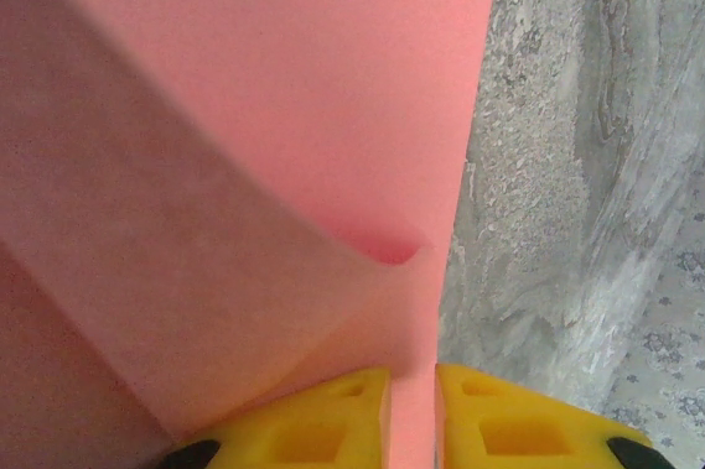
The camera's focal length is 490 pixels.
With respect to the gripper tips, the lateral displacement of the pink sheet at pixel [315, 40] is 1.2 centimeters left.
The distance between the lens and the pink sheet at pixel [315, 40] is 6.2 centimeters.
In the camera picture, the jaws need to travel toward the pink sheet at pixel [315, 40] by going up.
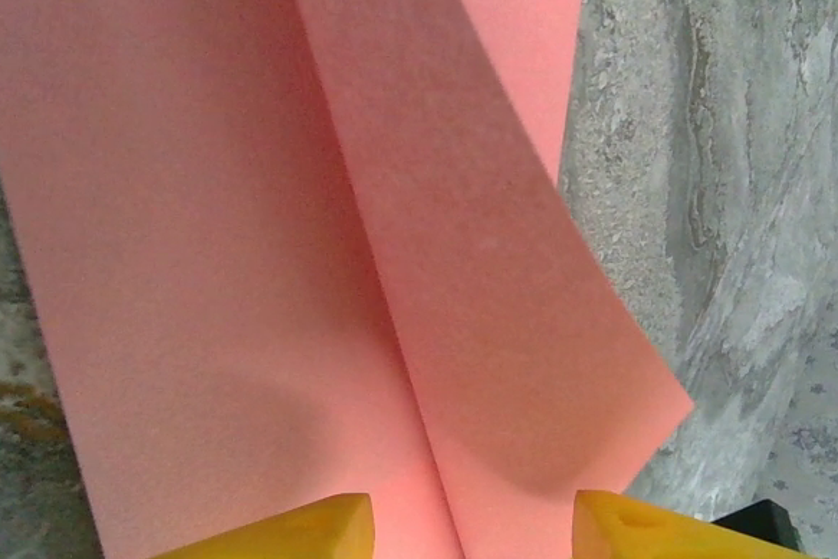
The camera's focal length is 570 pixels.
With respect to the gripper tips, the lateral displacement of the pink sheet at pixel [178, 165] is 3.6 centimeters left.
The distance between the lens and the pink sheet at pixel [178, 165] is 6.8 centimeters.
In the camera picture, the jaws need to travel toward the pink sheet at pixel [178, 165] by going up.
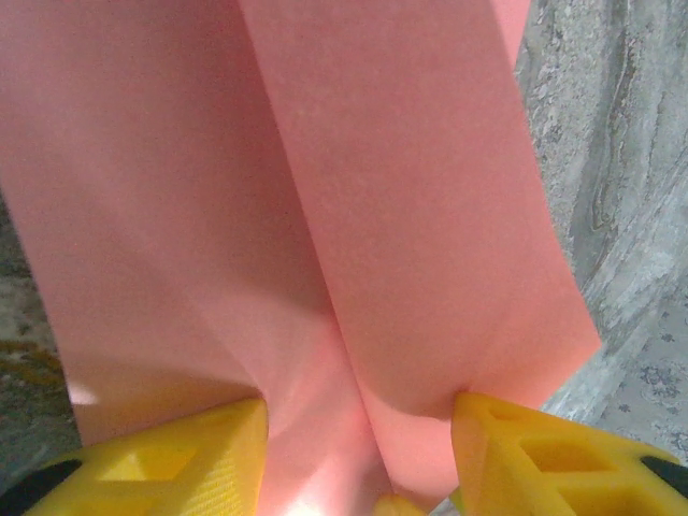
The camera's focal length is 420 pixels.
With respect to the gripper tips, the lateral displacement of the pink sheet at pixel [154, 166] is 2.7 centimeters left.
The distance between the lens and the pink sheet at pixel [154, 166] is 5.5 centimeters.
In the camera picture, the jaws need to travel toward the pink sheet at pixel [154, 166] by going up.
